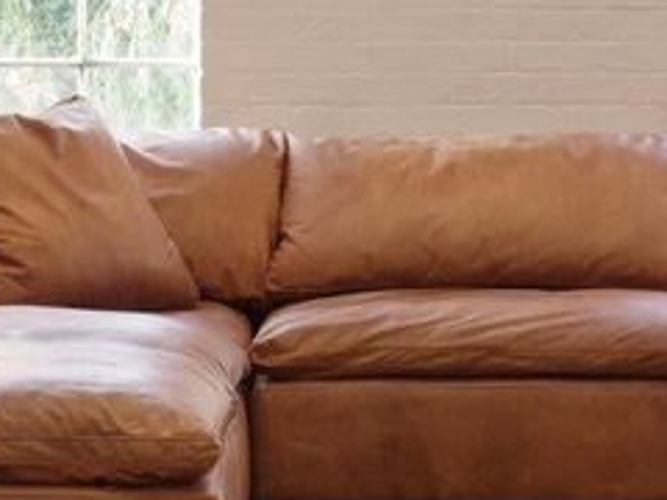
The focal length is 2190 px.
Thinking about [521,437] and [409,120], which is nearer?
[521,437]

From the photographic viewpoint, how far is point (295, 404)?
529cm

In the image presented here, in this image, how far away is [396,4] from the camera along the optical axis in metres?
6.42

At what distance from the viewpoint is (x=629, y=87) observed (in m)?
6.41

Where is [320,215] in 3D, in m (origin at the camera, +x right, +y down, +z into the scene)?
(-0.03, -0.09, 5.87)

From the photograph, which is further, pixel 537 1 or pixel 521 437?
pixel 537 1

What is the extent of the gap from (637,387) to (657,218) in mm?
716

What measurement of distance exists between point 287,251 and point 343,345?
1.97 ft

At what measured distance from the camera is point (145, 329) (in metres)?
4.81

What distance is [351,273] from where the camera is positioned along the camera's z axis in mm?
5779

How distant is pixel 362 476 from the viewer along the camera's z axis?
5.27 meters

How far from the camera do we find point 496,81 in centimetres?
642

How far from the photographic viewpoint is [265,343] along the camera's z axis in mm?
5318

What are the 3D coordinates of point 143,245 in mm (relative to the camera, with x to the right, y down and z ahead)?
(-478, -11, 5543)

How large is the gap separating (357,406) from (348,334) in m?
0.18

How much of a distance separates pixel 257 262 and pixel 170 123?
965 mm

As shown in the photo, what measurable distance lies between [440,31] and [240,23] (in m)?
0.59

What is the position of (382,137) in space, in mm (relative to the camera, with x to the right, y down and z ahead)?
(139, -321, 6225)

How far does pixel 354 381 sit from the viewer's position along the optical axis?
5301 millimetres

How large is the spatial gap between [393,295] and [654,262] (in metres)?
0.72
